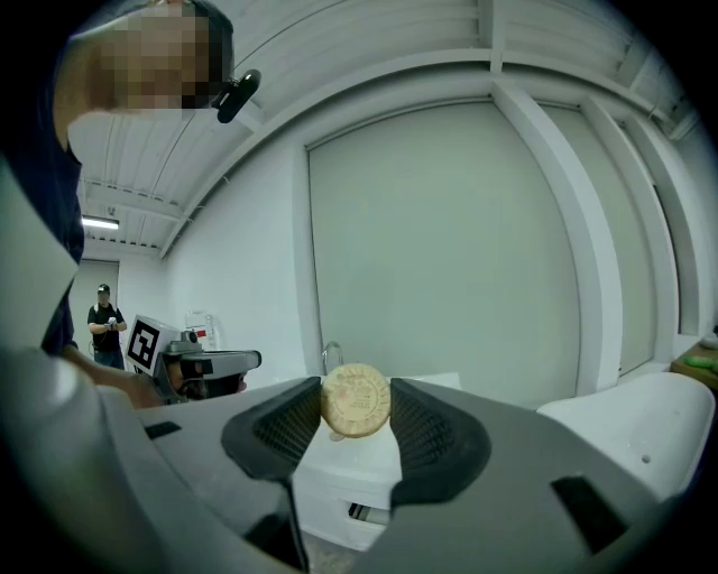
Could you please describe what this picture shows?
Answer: A gripper holds a round tan object between its dark jaws in a white-walled room, with a person leaning in at the left holding another gripper-like device and someone else standing in the background.
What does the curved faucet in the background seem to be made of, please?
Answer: Shiny metal
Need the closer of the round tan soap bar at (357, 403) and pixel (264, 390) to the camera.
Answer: Measured from the camera, the closer of the round tan soap bar at (357, 403) and pixel (264, 390) is pixel (264, 390).
